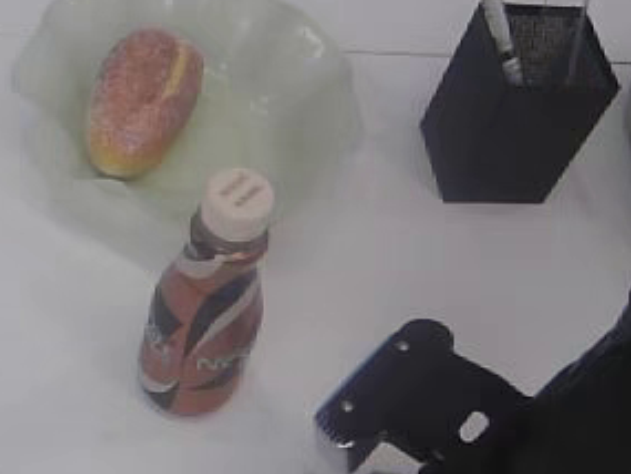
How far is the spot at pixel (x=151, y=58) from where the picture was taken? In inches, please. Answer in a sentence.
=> In this image, the depth of the spot at pixel (x=151, y=58) is roughly 26.2 inches.
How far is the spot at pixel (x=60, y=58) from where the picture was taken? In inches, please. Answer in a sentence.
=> In this image, the depth of the spot at pixel (x=60, y=58) is roughly 26.7 inches.
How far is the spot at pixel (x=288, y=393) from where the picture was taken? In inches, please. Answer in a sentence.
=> In this image, the depth of the spot at pixel (x=288, y=393) is roughly 24.3 inches.
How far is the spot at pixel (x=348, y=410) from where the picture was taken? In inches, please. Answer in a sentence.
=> In this image, the depth of the spot at pixel (x=348, y=410) is roughly 19.2 inches.
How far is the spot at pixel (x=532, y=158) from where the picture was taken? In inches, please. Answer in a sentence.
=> In this image, the depth of the spot at pixel (x=532, y=158) is roughly 28.0 inches.
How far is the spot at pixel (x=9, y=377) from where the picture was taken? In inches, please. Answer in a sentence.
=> In this image, the depth of the spot at pixel (x=9, y=377) is roughly 22.9 inches.
